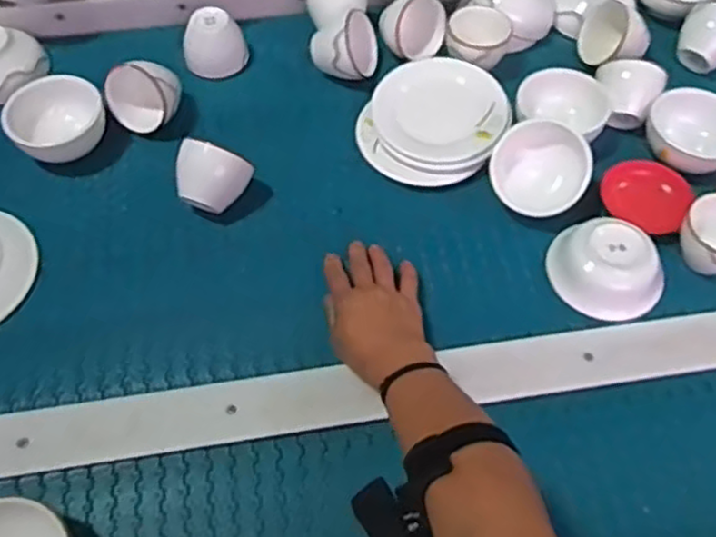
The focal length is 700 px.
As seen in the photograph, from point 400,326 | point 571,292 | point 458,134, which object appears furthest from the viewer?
point 458,134

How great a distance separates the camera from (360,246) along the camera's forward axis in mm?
697

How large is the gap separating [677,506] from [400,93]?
1.621 feet

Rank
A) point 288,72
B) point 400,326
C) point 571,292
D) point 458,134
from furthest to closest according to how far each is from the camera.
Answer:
point 288,72 > point 458,134 > point 571,292 > point 400,326

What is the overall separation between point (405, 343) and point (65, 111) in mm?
452

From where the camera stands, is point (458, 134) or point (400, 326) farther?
point (458, 134)

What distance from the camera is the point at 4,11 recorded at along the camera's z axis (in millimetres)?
815

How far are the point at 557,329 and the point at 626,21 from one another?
38.0cm

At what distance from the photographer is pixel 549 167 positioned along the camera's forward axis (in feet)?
2.355

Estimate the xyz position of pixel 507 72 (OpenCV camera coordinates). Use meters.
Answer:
(0.178, -0.233, 0.835)

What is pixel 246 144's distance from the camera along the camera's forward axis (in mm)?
772

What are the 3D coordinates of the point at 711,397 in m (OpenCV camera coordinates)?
(0.319, 0.116, 0.620)

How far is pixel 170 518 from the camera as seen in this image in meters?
0.565

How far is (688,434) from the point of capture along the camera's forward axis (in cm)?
60.2

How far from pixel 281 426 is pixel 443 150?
0.344 metres

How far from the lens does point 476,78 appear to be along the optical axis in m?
0.773

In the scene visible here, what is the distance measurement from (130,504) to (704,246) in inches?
22.07

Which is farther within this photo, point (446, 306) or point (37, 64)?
point (37, 64)

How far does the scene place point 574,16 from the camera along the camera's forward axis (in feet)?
2.865

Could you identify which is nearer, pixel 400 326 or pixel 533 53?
pixel 400 326

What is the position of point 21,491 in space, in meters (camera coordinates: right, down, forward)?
(-0.274, 0.181, 0.573)

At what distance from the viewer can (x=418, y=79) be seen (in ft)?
2.559

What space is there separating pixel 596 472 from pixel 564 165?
0.304m
